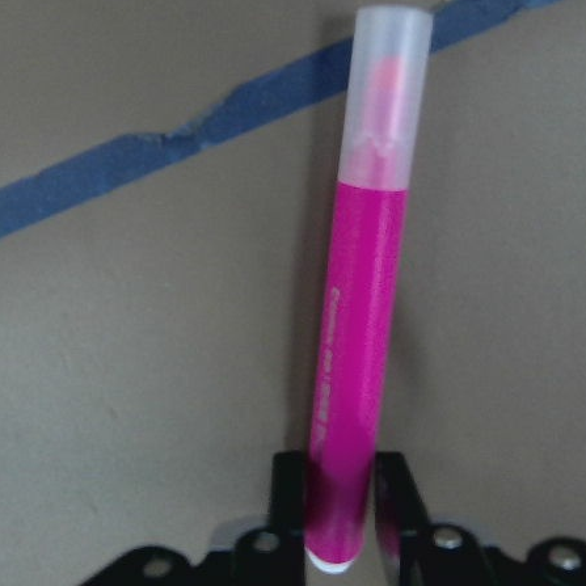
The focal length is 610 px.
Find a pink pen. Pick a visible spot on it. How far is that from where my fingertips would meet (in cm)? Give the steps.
Where the fingertips would meet: pixel (338, 490), depth: about 16.0 cm
Pink pen: pixel (391, 45), depth: about 12.3 cm
Ahead = object depth - fingertip depth = 12.3 - 16.0 = -3.7 cm
Right of the fingertips: about 0.8 cm
Down from the fingertips: about -10.3 cm
Distance = sqrt(ahead^2 + right^2 + down^2) = sqrt((-3.7)^2 + 0.8^2 + (-10.3)^2) = 11.0 cm
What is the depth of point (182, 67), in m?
0.133
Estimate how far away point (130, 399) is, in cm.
15.4
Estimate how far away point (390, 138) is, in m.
0.128
